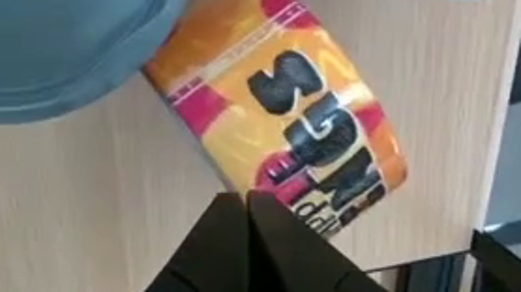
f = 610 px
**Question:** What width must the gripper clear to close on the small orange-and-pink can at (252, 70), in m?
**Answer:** 0.032 m

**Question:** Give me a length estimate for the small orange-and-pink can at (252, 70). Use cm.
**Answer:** 5.5 cm

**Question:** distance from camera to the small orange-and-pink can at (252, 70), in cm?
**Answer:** 11.3 cm

